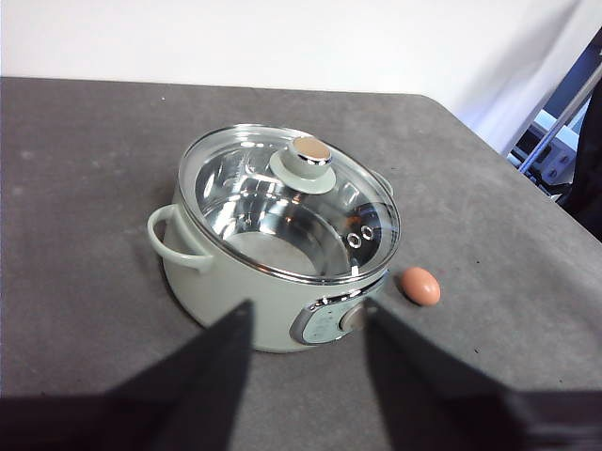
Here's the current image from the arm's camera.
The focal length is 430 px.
Q: Estimate the distance that separates the spot at (x=559, y=128) and the lid @ (x=286, y=201). Answer in m. Number only.
A: 1.093
Q: Please tell me the depth of the spot at (x=364, y=289) as seen from the camera. Answer in m. Number only.
A: 0.398
Q: How far does the pot @ (x=253, y=291) lie from the point of view of this shot in m? Number only.
A: 0.370
Q: What is the depth value of the lid @ (x=286, y=201) in m? Number only.
A: 0.541
Q: From where this photo was taken, how far away is the spot at (x=559, y=128) in m? Number only.
A: 1.271
Q: What distance is the spot at (x=225, y=334) from the camera at in m? Number only.
A: 0.103
Q: Is it the spot at (x=291, y=66) or the spot at (x=217, y=194) that's farther from the camera?
A: spot at (x=291, y=66)
